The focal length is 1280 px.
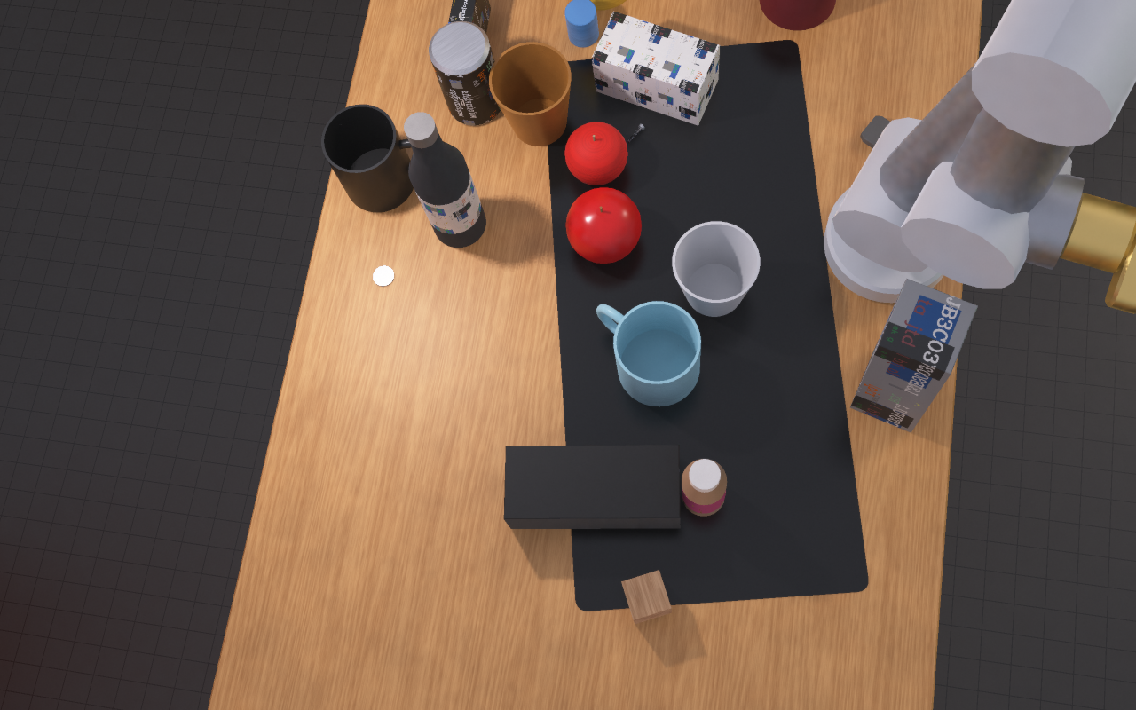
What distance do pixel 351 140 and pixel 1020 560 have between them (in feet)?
3.883

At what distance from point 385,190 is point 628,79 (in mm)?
295

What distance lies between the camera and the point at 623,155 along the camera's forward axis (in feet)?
4.586

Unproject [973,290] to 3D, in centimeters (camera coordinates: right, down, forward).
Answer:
(65.3, -10.4, 206.3)

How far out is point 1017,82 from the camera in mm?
909

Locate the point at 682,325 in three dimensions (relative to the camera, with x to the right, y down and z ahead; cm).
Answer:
(12.0, -3.1, 133.3)

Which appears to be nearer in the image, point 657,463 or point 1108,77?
point 1108,77

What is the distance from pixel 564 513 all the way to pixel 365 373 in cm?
28.6

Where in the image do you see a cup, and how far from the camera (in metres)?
(715, 266), 1.393 metres

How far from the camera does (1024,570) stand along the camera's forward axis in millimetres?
1924

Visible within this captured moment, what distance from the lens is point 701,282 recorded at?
4.557ft

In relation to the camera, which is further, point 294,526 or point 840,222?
point 294,526

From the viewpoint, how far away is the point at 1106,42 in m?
0.874

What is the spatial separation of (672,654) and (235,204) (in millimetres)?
1296

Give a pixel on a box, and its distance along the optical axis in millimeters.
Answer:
[913,355], 1131 millimeters

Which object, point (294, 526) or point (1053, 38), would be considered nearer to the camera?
point (1053, 38)

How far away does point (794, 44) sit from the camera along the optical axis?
1.471m

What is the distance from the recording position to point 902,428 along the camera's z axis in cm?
132.2

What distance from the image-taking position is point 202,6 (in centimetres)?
235.6
